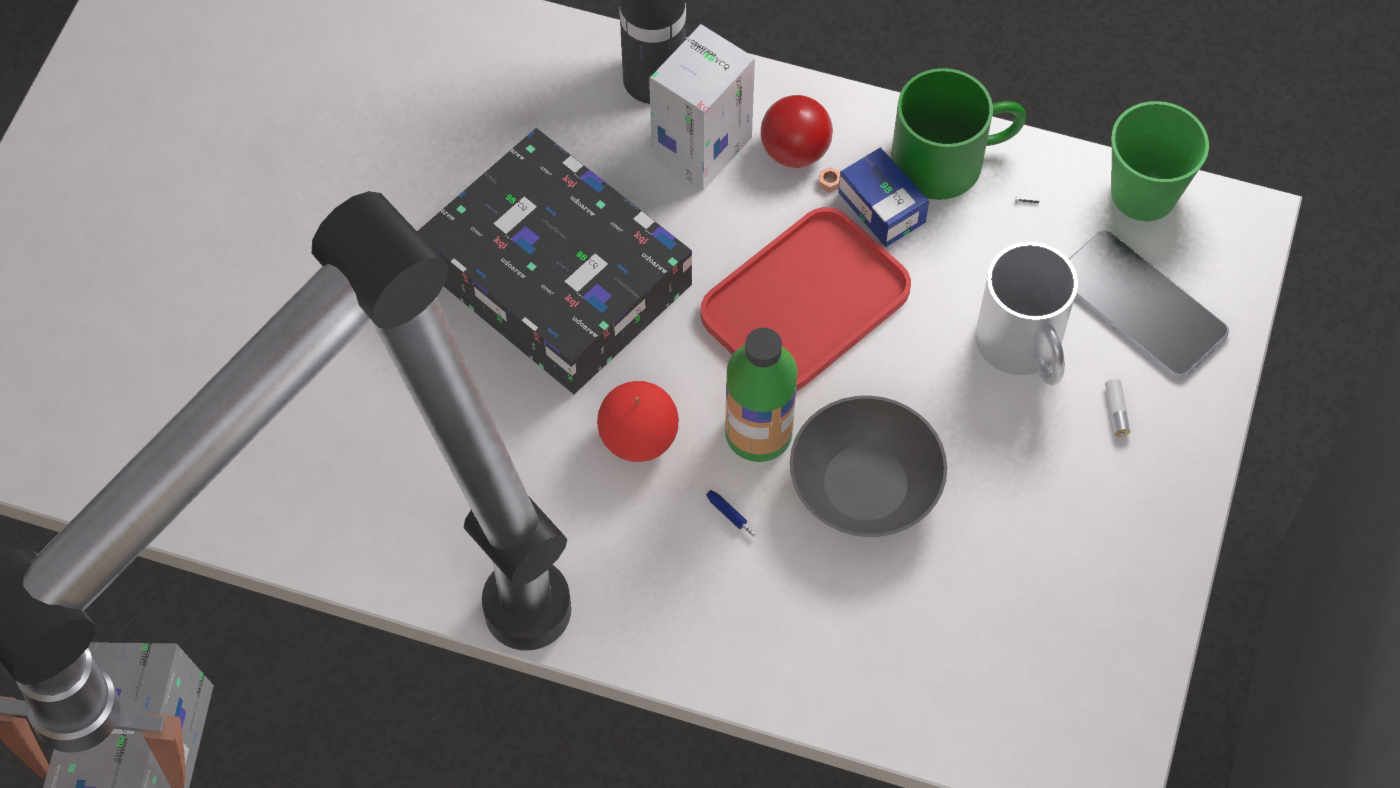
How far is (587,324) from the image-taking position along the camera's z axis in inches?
78.93

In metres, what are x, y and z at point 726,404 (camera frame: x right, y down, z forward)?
(0.022, 0.009, 1.968)

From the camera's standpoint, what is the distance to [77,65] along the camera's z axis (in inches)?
86.87

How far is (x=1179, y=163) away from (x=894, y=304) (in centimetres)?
29.9

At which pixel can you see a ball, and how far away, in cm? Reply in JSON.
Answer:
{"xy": [796, 131], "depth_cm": 210.0}

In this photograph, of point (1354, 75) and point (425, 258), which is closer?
point (425, 258)

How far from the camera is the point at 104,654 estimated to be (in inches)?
65.29

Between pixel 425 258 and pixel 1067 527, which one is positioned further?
pixel 1067 527

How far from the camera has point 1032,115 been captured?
3.02 metres

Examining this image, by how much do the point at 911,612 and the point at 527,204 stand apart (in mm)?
496

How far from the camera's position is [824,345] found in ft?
6.77

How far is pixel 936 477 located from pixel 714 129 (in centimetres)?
37.4

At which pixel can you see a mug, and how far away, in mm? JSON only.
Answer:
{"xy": [947, 131], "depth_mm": 2169}

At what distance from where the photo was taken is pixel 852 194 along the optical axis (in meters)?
2.11

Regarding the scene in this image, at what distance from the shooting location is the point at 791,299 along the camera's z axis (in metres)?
2.08

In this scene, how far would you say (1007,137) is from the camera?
7.012ft

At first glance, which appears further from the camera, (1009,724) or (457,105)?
(457,105)

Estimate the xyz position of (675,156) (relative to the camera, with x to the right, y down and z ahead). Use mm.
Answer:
(-22, -218, 2127)

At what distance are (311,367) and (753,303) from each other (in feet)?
2.54
